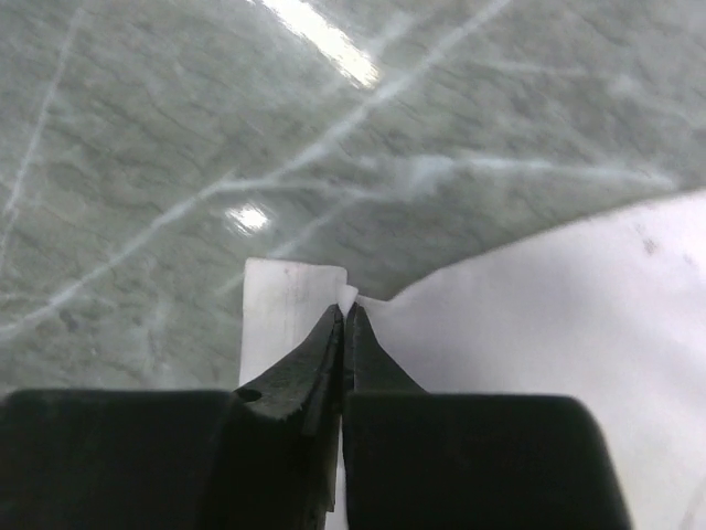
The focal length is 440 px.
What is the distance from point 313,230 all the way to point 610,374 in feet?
0.379

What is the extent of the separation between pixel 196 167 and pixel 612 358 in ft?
0.507

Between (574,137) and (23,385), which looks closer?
(574,137)

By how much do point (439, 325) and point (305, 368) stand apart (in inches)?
2.88

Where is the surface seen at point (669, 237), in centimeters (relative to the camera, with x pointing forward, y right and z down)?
(14.3, 10.2, -0.8)

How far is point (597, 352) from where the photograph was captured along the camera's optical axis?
0.493 ft

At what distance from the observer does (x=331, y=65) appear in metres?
0.130

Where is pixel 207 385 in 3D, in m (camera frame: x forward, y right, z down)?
(0.161, -0.057, 0.046)

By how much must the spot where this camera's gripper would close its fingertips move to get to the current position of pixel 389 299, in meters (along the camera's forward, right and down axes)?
(0.003, 0.015, -0.006)

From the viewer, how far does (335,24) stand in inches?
5.00

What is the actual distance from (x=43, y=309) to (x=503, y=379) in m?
0.165

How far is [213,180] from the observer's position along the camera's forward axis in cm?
13.9

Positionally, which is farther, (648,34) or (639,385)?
(639,385)

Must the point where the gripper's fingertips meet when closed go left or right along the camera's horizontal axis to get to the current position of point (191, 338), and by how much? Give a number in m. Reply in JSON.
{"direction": "left", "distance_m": 0.056}

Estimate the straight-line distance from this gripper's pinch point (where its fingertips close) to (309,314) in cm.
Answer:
1.4

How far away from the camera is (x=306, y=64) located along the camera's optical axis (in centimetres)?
13.0

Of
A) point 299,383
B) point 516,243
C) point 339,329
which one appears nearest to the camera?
point 299,383

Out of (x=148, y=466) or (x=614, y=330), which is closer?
(x=148, y=466)

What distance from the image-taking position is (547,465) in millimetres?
30

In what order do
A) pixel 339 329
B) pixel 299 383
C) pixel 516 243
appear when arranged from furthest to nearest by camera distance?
1. pixel 516 243
2. pixel 339 329
3. pixel 299 383

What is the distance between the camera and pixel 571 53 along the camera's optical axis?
0.428 ft

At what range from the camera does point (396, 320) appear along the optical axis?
15.3 centimetres

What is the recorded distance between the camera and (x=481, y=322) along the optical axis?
15.1 cm

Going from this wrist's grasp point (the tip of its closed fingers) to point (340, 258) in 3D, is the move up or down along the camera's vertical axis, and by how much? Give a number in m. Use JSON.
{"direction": "up", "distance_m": 0.020}

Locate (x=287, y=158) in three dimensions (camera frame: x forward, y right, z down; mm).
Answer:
(138, -24, -33)

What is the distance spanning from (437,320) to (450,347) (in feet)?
0.036

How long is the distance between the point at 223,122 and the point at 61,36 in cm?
5.1
